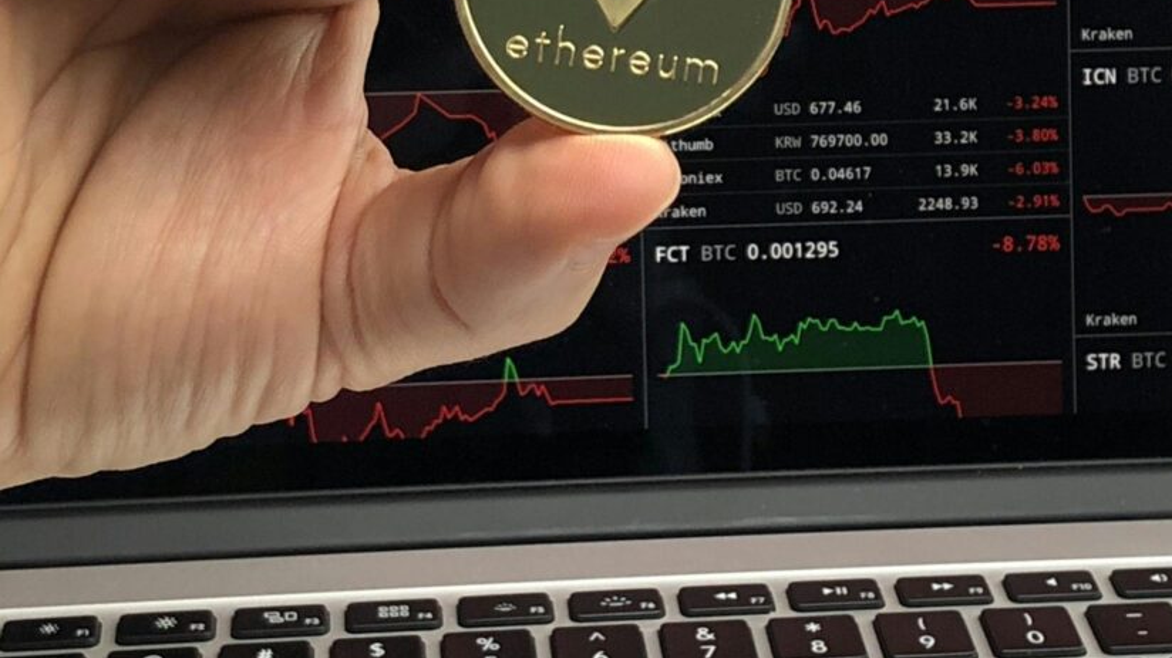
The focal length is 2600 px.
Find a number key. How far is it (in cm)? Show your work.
Pixel: (925, 635)
Opposite edges: (875, 631), (975, 644)
Span in the image = √((975 - 875)² + (644 - 631)²) = 101 px
Actual span ≈ 1.6 cm
Depth = focal length × actual span / span in the image = 2600 × 1.6 / 101 = 41.2 cm
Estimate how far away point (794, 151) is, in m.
0.442
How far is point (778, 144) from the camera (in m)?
0.441
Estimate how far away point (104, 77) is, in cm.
34.8
